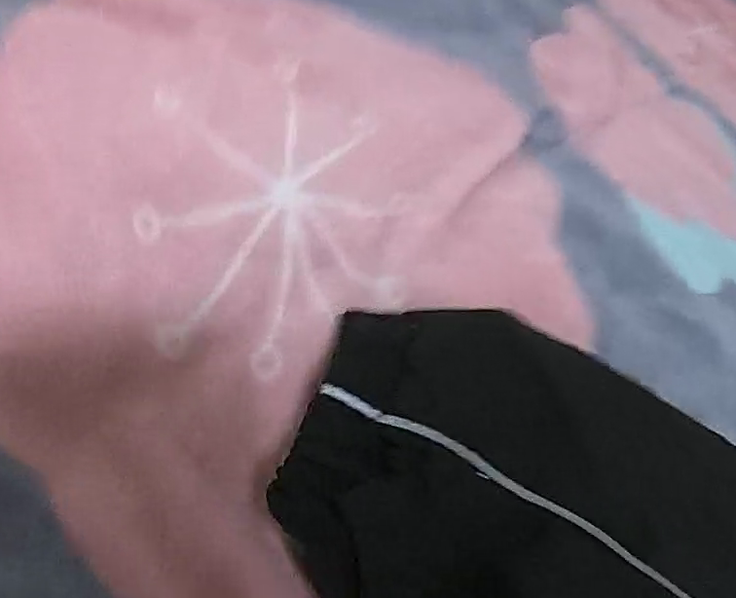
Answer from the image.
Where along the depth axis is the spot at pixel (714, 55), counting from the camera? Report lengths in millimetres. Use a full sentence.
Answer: The spot at pixel (714, 55) is at a depth of 512 mm.
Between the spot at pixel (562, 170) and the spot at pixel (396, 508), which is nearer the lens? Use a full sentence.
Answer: Of the spot at pixel (396, 508) and the spot at pixel (562, 170), the camera is closer to the spot at pixel (396, 508).
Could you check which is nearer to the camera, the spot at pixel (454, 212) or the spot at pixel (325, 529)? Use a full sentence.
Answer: In the comparison between the spot at pixel (454, 212) and the spot at pixel (325, 529), the closer to the camera is the spot at pixel (325, 529).
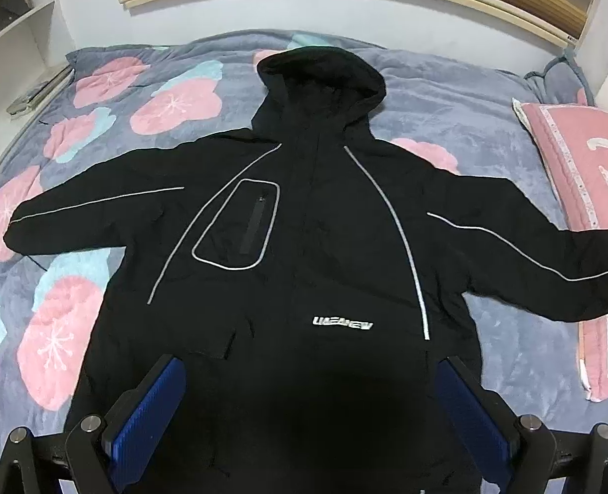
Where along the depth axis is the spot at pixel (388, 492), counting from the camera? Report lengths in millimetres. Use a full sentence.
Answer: The spot at pixel (388, 492) is at a depth of 259 mm.
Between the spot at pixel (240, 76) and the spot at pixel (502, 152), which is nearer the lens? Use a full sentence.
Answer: Of the spot at pixel (502, 152) and the spot at pixel (240, 76), the camera is closer to the spot at pixel (502, 152).
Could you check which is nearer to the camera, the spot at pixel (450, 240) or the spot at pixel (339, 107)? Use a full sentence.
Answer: In the comparison between the spot at pixel (450, 240) and the spot at pixel (339, 107), the closer to the camera is the spot at pixel (450, 240).
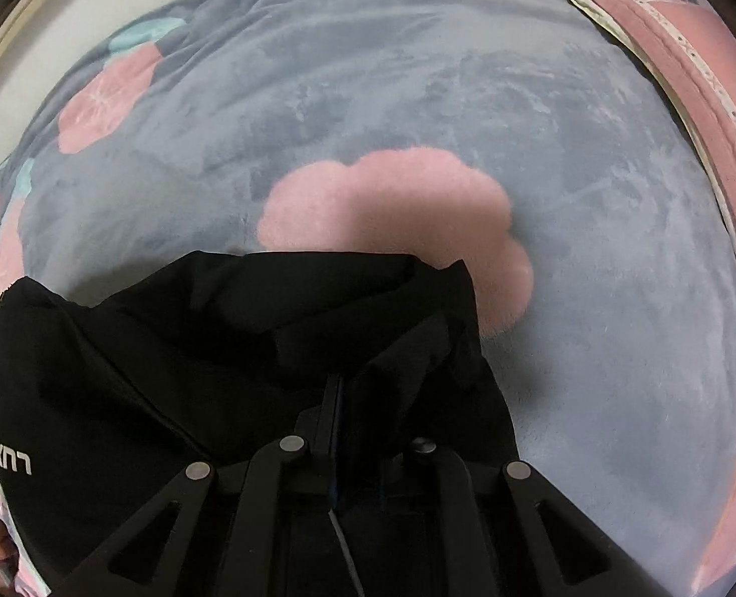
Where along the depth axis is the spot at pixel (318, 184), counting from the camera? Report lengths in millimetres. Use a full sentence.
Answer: The spot at pixel (318, 184) is at a depth of 175 mm.
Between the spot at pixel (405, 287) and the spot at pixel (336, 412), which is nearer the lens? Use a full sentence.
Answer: Of the spot at pixel (336, 412) and the spot at pixel (405, 287), the camera is closer to the spot at pixel (336, 412).
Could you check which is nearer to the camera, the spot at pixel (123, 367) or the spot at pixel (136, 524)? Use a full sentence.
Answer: In the comparison between the spot at pixel (123, 367) and the spot at pixel (136, 524), the closer to the camera is the spot at pixel (136, 524).
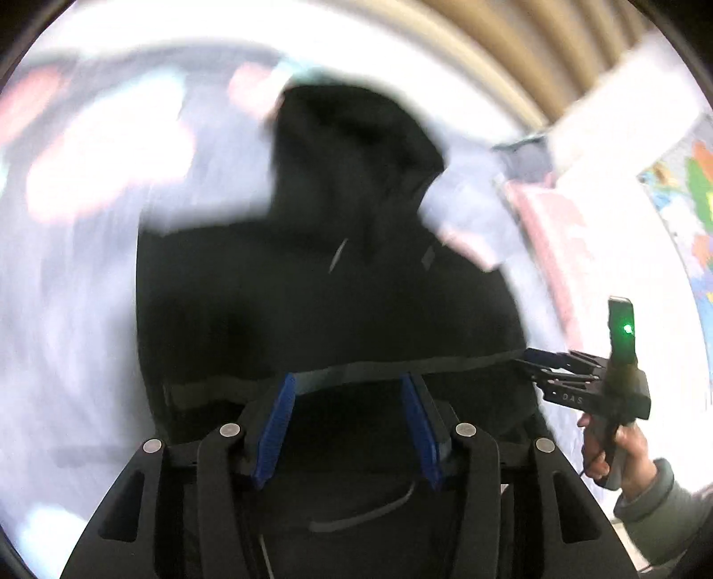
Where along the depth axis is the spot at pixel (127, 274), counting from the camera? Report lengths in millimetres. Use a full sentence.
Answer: The spot at pixel (127, 274) is at a depth of 171 mm.
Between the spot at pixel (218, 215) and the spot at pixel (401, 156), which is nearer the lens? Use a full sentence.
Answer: Of the spot at pixel (401, 156) and the spot at pixel (218, 215), the camera is closer to the spot at pixel (218, 215).
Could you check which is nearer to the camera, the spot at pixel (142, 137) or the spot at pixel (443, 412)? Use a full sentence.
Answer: In the comparison between the spot at pixel (142, 137) and the spot at pixel (443, 412), the closer to the camera is the spot at pixel (443, 412).
